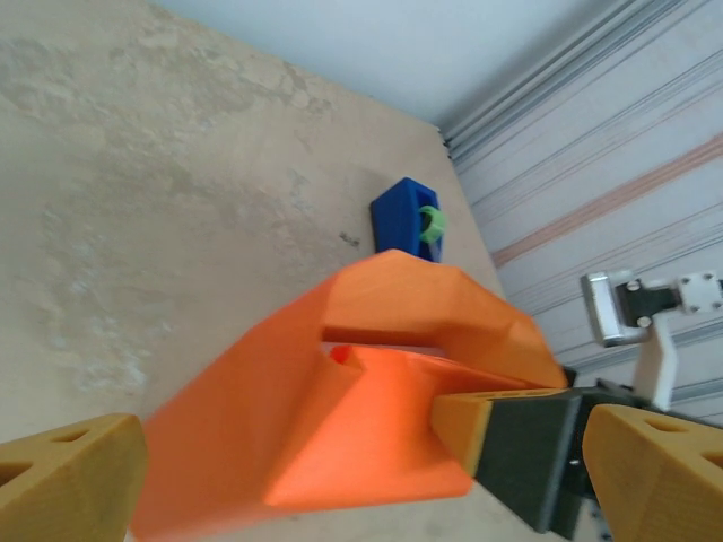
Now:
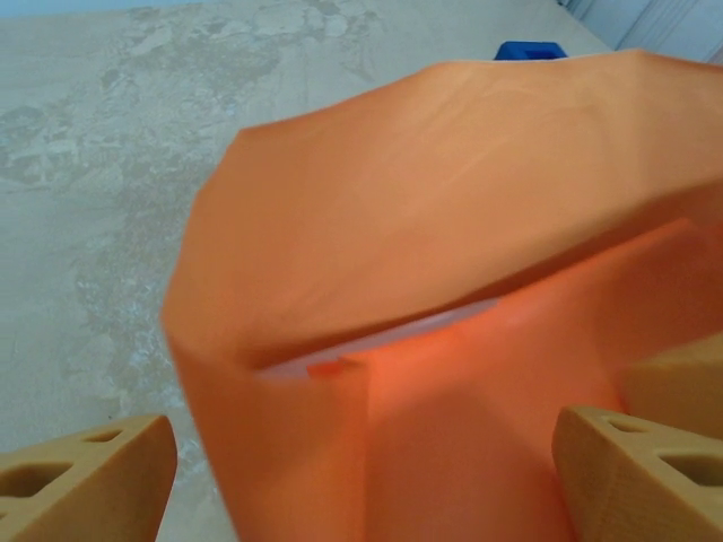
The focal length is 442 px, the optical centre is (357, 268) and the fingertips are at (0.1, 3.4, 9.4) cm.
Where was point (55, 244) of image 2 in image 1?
[32, 171]
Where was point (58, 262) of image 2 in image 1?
[31, 186]
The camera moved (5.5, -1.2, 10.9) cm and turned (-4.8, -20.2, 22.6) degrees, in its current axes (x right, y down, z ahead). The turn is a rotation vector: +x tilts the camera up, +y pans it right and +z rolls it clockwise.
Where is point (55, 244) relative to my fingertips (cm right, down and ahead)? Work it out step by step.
In image 1: (32, 171)
Lens distortion: small
Without the rotation = (32, 171) rotated by (4.8, 20.2, -22.6) degrees = (208, 237)
Shift in x = 208 − 55 = 153 px
Pixels from centre = 208 − 357 = -149 px
Depth = (focal length × move right − pixels from centre × move ahead) / shift = (442 × 5.5 − (-149) × 10.9) / 153 = (2431 − (-1624.1)) / 153 = 4055.1 / 153 = 26.5 cm
Right of the camera ≈ -18.3 cm
Down from the camera ≈ -1.4 cm
Offset = (right, down, depth) − fingertips = (-18.3, -1.4, 26.5) − (0.1, 3.4, 9.4) = (-18.4, -4.8, 17.1) cm
Is that point where the fingertips would close? no
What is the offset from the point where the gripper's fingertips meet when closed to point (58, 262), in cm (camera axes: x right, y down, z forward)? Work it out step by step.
In image 1: (31, 186)
Lens distortion: small
Without the rotation = (31, 186) rotated by (4.8, 20.2, -22.6) degrees = (213, 249)
Shift in x = 213 − 58 = 155 px
Pixels from centre = 213 − 357 = -144 px
Depth = (focal length × move right − pixels from centre × move ahead) / shift = (442 × 5.5 − (-144) × 10.9) / 155 = (2431 − (-1569.6)) / 155 = 4000.6 / 155 = 25.8 cm
Right of the camera ≈ -17.7 cm
Down from the camera ≈ -0.3 cm
Offset = (right, down, depth) − fingertips = (-17.7, -0.3, 25.8) − (0.1, 3.4, 9.4) = (-17.8, -3.7, 16.4) cm
Is that point where the fingertips would close? no
